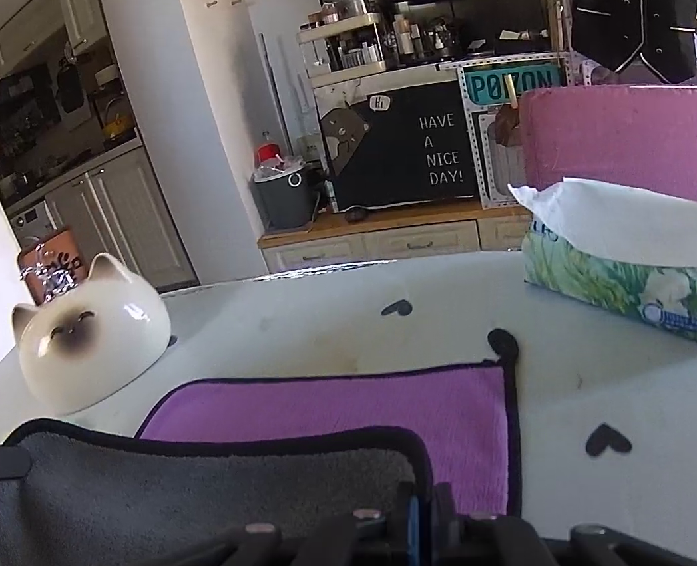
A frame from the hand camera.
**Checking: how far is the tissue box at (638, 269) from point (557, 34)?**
160cm.

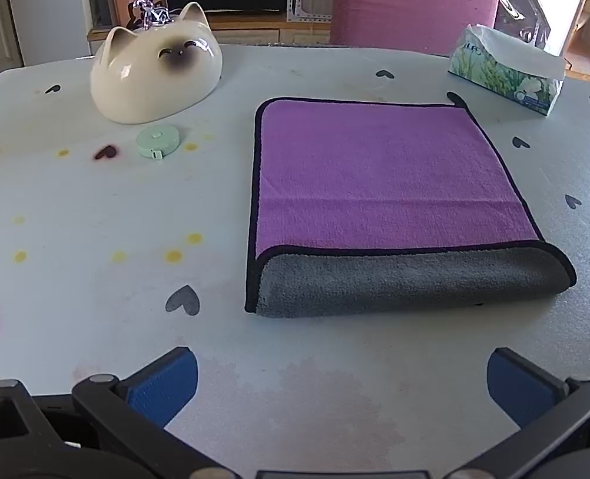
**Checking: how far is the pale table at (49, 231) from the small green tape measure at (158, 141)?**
15cm.

